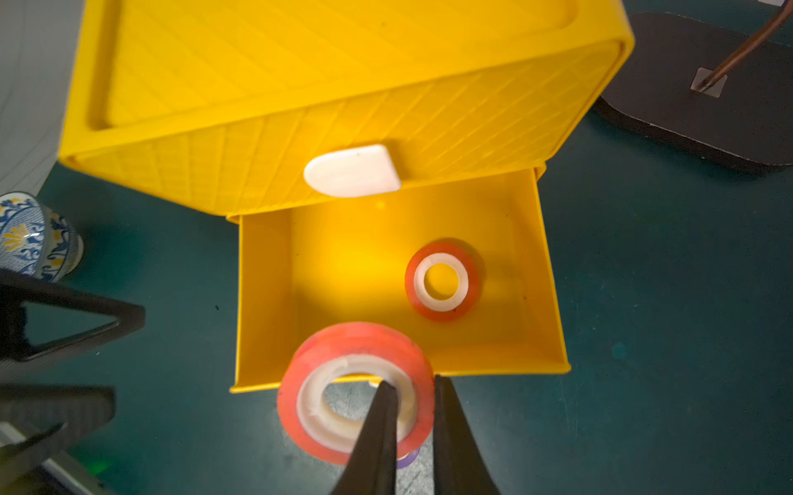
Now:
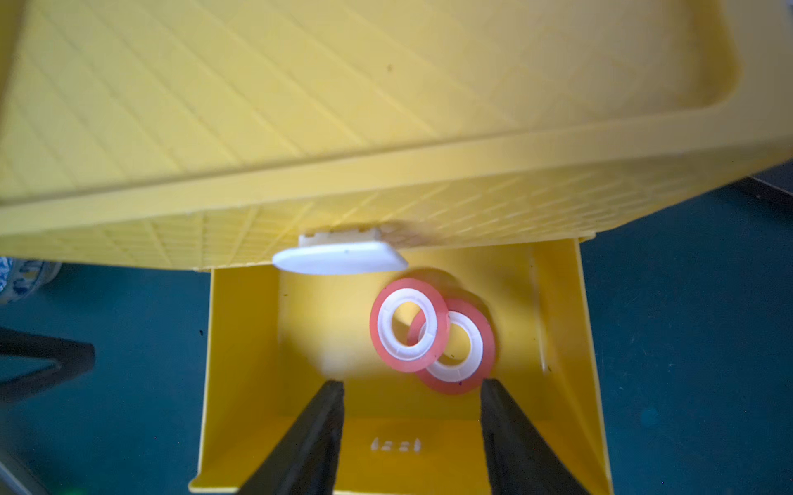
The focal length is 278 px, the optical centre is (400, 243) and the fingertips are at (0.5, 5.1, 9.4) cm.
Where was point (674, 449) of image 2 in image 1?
[641, 376]
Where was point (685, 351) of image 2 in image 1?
[647, 293]
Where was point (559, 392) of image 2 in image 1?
[531, 313]
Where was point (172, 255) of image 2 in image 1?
[221, 187]
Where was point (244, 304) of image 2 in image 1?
[265, 252]
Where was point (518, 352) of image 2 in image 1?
[499, 287]
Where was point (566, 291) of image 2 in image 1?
[527, 218]
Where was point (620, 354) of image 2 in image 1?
[592, 299]
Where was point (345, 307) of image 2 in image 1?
[350, 260]
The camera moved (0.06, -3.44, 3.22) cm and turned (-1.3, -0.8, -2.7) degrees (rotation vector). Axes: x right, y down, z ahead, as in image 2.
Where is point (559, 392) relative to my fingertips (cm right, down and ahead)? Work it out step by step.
In image 1: (531, 313)
Lens distortion: small
With the camera's turn undone = (531, 313) rotated by (1.3, 0.8, 2.7) degrees = (532, 313)
Shift in y = 313 - 392 = -79 px
Pixels from centre = 313 - 243 = 70 px
Depth = (focal length * move down - pixels from centre * move ahead) / shift = (278 * (-3.44) - 70 * 3.22) / (-79) = (-956.32 - 225.4) / (-79) = -1181.72 / (-79) = 15.0 cm
Right of the camera: about 8.7 cm
Down from the camera: about 7.6 cm
From the fingertips = (right, down, depth) - fingertips = (8.7, 7.6, 15.0) - (0.5, 5.1, 9.4) = (8.2, 2.5, 5.6) cm
Would closing now pinch that exact spot? no
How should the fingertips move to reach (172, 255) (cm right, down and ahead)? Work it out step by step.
In image 1: (221, 187)
Lens distortion: small
With the camera's turn undone = (221, 187) rotated by (1.3, 0.8, 2.7) degrees = (228, 173)
Shift in y = 173 - 255 = -82 px
Pixels from centre = 173 - 243 = -70 px
Depth = (focal length * move down - pixels from centre * move ahead) / shift = (278 * (-3.44) - (-70) * 3.22) / (-82) = (-956.32 - (-225.4)) / (-82) = -730.92 / (-82) = 8.9 cm
Right of the camera = (x - centre x) * depth / focal length = (172 - 400) * 8.9 / 278 = -7.3 cm
Down from the camera = (y - centre y) * depth / focal length = (255 - 243) * 8.9 / 278 = 0.4 cm
From the fingertips = (right, down, depth) - fingertips = (-7.3, 0.4, 8.9) - (0.5, 5.1, 9.4) = (-7.8, -4.7, -0.5) cm
Would closing now pinch that exact spot? no
